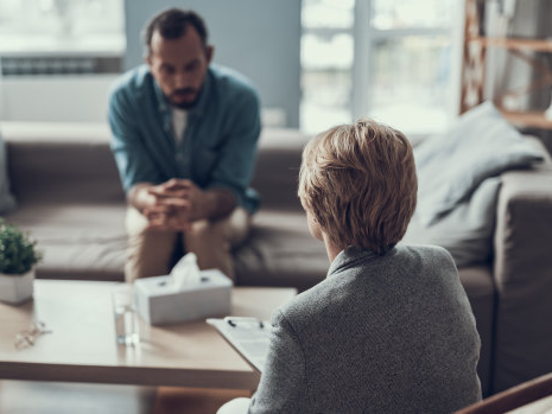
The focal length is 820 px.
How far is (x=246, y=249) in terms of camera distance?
2543mm

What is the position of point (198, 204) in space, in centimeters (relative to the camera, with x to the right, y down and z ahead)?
(-23, -1, 243)

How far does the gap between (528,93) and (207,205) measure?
2.76m

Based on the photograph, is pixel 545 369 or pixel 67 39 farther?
pixel 67 39

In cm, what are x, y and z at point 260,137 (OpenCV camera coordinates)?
(-6, -25, 295)

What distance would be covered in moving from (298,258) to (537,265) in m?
0.68

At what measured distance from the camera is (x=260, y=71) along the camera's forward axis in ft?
14.1

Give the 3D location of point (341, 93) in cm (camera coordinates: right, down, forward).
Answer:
(37, -65, 468)

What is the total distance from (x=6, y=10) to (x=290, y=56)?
5.06ft

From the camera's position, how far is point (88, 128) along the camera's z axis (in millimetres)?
3079

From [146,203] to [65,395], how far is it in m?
0.64

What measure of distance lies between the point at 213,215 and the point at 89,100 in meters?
2.05

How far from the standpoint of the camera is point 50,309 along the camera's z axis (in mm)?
2000

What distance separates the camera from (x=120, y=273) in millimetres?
2442

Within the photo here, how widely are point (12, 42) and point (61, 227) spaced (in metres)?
2.03

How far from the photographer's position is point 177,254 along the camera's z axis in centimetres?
248

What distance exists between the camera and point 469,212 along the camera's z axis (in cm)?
236

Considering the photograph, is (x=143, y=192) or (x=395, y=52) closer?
(x=143, y=192)

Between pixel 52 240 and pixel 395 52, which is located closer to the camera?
pixel 52 240

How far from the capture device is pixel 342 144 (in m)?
1.09

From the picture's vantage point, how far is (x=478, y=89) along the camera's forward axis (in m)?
4.43
